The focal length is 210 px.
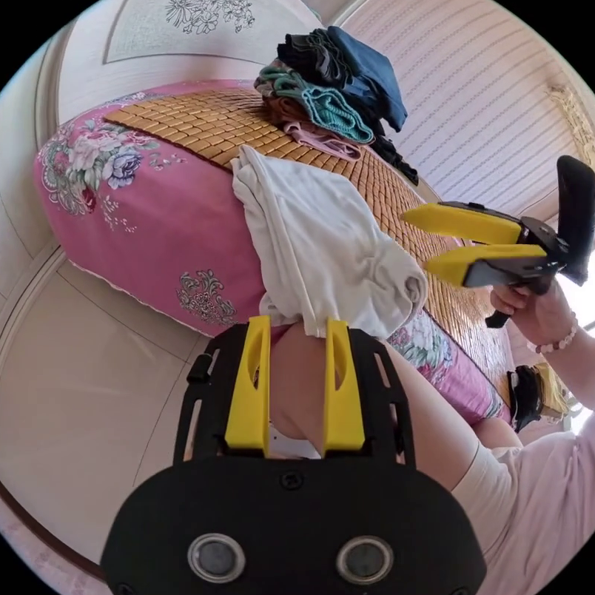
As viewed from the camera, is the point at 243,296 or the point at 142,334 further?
the point at 142,334

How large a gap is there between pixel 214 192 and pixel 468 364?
2.237 feet

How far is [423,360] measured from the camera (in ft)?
1.144

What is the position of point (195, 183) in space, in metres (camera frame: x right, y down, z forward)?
(-0.140, -0.158, 0.247)

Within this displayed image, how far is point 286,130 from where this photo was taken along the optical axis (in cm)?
45.9

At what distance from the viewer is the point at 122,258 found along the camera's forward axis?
318 mm

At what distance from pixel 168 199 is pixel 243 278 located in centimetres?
15.5

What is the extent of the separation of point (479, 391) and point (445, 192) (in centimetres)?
208.6

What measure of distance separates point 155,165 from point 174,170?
3.1cm

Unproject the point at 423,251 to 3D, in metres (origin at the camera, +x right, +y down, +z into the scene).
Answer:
(0.370, -0.143, 0.547)

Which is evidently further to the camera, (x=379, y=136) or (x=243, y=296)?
(x=379, y=136)

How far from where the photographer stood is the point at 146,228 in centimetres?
25.6

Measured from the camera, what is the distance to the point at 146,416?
43.4 cm

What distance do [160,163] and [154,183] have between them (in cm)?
3.4

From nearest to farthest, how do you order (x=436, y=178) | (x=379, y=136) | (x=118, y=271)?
(x=118, y=271)
(x=379, y=136)
(x=436, y=178)

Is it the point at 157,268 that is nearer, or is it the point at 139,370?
the point at 157,268

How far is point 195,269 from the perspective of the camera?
0.980 ft

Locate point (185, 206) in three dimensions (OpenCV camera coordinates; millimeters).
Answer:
(-150, -124, 246)

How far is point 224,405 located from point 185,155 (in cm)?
34.8

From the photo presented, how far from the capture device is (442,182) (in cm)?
162.5

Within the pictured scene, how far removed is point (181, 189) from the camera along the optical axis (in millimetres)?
241

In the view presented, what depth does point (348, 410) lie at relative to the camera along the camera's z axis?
0.067 metres

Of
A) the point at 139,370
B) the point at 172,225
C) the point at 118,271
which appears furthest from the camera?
the point at 139,370
